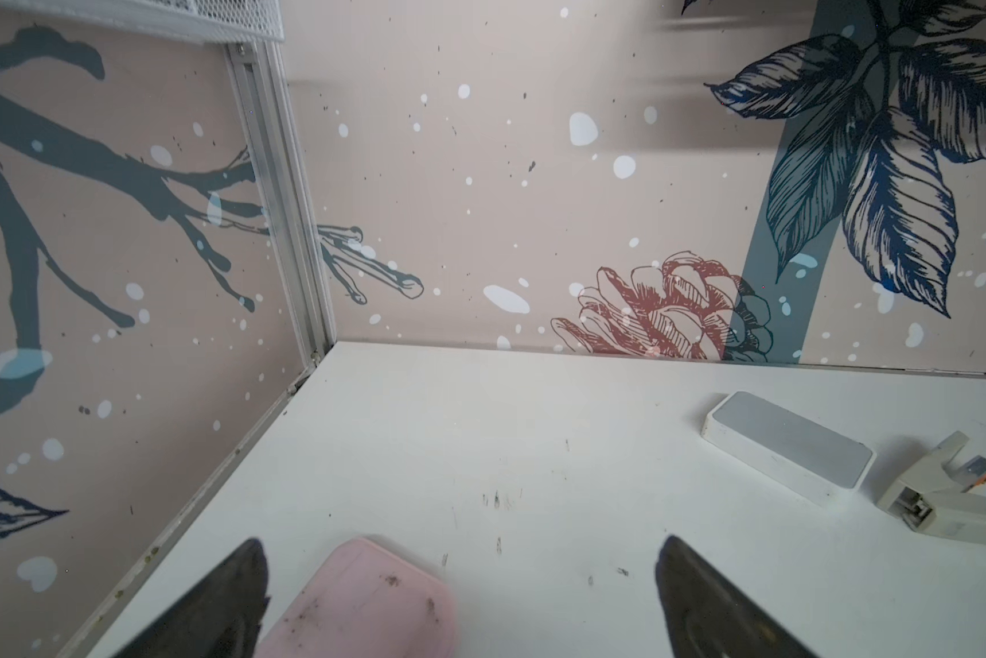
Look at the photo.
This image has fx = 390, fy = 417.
Q: camera to the beige stapler at column 911, row 504 distance pls
A: roughly 0.275 meters
Q: Am I to the right of the beige stapler at column 911, row 504, meaning I should slide left? Answer yes or no.
A: no
